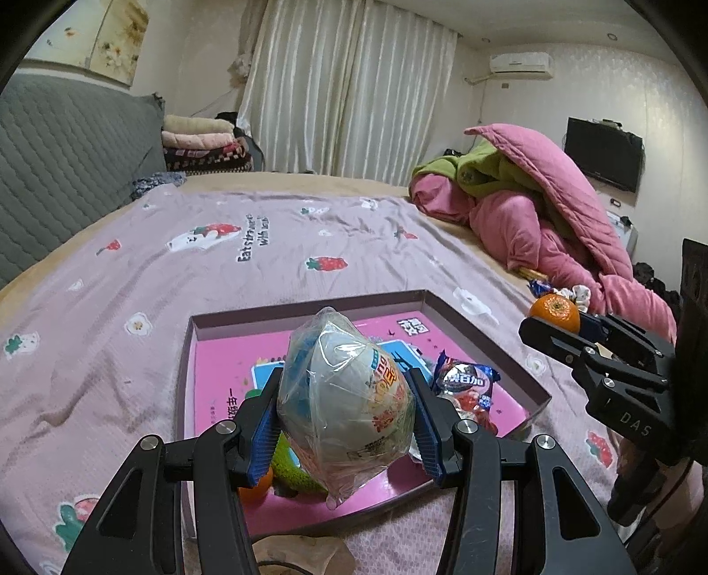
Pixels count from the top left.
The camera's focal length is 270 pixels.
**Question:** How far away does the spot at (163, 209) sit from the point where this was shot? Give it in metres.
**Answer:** Close to 0.604 m.

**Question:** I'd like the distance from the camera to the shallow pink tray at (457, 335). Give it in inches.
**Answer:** 12.4 in, roughly.

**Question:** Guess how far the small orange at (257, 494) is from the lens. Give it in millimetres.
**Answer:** That's 134 mm.

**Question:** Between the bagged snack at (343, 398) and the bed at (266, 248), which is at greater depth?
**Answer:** Probably the bed.

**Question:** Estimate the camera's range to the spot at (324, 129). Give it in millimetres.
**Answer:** The depth is 2288 mm.

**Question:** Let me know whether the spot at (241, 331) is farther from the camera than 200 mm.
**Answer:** Yes.

